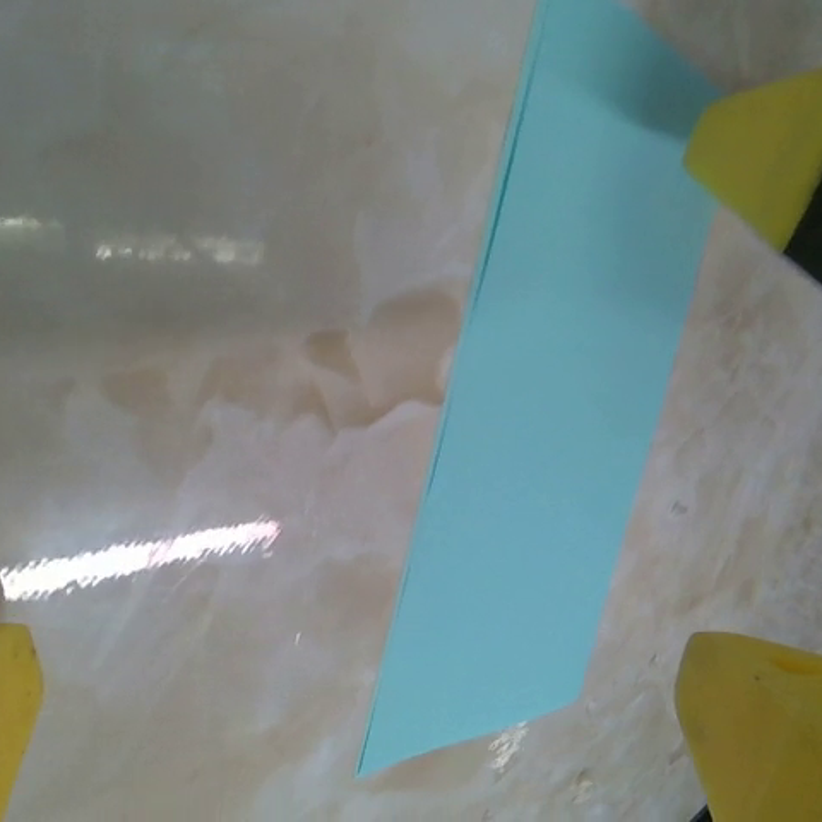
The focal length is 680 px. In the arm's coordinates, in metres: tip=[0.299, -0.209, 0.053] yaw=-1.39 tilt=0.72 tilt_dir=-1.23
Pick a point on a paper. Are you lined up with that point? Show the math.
Paper: at (601, 221)
Spot straight below the gripper: (216, 548)
Offset right in the image ≈ 0.110 m
Offset up in the image ≈ 0.053 m
Image right, in the arm's axes = (cos(yaw), sin(yaw)) = (cos(-1.39), sin(-1.39)) = (0.180, -0.984)
Image up, in the arm's axes = (-sin(yaw), cos(yaw)) = (0.984, 0.180)
Move = offset right × image right + offset up × image up = 0.110 × (0.180, -0.984) + 0.053 × (0.984, 0.180) = (0.072, -0.099) m
Target = tip + move = (0.299, -0.209) + (0.072, -0.099) = (0.371, -0.308) m
Length of the move = √(0.072² + (-0.099)²) = 0.122 m
Lined up (within 0.02 m)? 0.122 ≥ 0.02, so no
